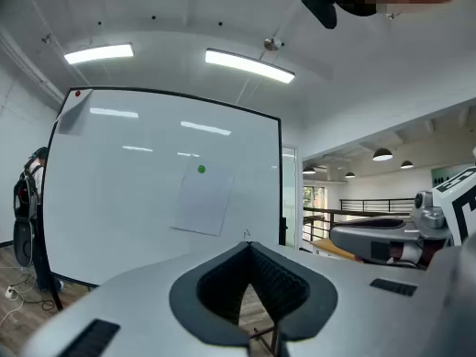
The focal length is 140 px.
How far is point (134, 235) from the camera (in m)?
0.401
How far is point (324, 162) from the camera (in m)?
4.151
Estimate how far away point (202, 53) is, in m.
1.812
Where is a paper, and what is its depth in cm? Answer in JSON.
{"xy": [205, 185], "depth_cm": 55.6}
